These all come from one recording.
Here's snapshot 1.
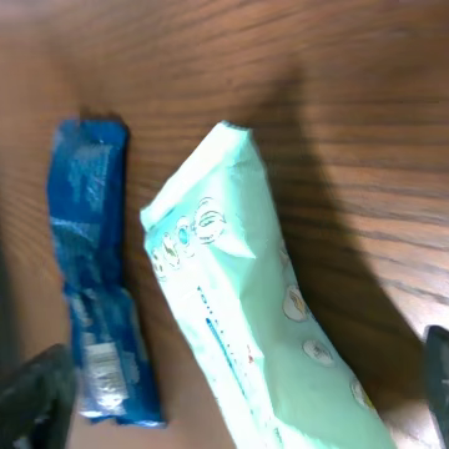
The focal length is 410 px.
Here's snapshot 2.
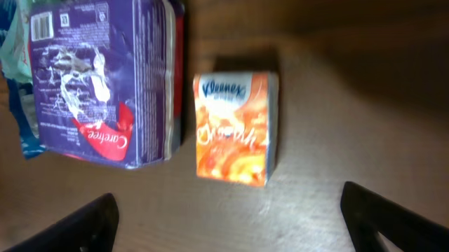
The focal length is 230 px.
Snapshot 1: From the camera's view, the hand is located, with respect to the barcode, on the right.
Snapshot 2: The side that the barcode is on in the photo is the left.
